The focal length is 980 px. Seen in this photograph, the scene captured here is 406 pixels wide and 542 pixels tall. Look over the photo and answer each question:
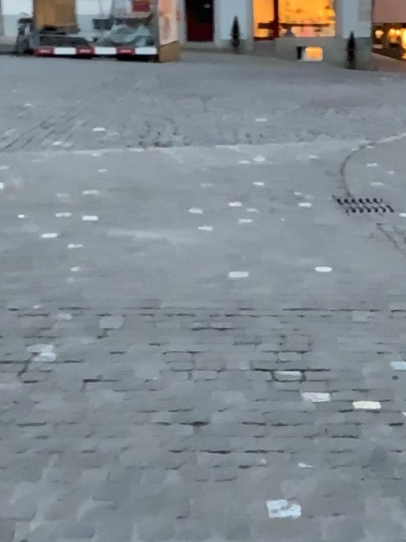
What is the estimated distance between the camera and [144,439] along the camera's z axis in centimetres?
317

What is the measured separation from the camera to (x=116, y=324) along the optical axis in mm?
4290

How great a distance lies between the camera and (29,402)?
3443 mm

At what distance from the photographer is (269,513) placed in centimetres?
271

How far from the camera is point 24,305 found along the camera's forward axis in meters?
4.51

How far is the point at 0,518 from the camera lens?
2666mm

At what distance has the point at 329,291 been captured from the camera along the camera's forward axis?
4.78 metres

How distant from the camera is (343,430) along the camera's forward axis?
325 cm
